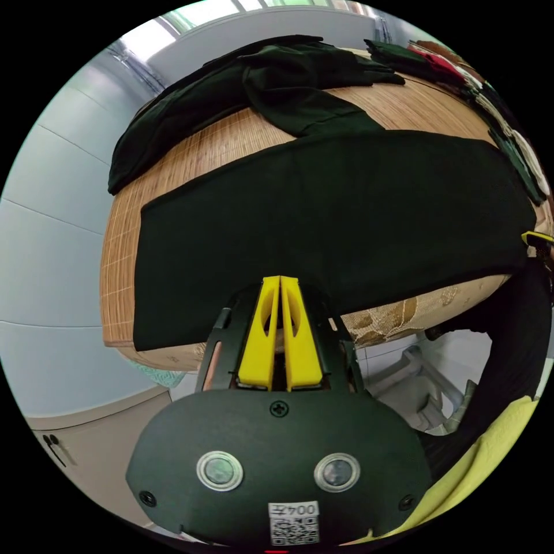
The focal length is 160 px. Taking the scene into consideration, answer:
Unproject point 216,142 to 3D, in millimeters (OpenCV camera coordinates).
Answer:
(-144, -328, 284)

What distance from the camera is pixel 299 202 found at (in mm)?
205

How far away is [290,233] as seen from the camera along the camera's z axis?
0.666 ft

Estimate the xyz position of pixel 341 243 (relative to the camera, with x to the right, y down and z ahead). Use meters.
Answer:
(0.077, -0.046, 0.186)

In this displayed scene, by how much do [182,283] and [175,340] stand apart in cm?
9.5

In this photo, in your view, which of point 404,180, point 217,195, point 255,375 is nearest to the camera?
point 255,375

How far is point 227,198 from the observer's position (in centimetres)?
23.3

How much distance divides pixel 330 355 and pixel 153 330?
30.5cm

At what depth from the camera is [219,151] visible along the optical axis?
27.5 centimetres

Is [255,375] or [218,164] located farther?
[218,164]

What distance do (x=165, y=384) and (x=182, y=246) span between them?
21.53 inches

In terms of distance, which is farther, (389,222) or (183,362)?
(183,362)

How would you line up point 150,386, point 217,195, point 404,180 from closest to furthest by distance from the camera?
point 404,180 → point 217,195 → point 150,386

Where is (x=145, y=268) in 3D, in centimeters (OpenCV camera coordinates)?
(-26.1, -2.5, 25.8)

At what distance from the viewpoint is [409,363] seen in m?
0.555

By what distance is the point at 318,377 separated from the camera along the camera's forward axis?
0.061 meters

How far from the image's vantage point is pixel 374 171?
0.181 metres

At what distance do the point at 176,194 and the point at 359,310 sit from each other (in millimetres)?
376

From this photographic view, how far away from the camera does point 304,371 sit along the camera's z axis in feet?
0.209

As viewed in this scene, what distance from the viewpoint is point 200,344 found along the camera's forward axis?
0.220 metres

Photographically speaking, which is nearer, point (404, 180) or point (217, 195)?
point (404, 180)

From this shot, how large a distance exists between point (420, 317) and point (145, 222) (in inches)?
20.92

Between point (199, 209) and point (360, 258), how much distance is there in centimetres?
26.0
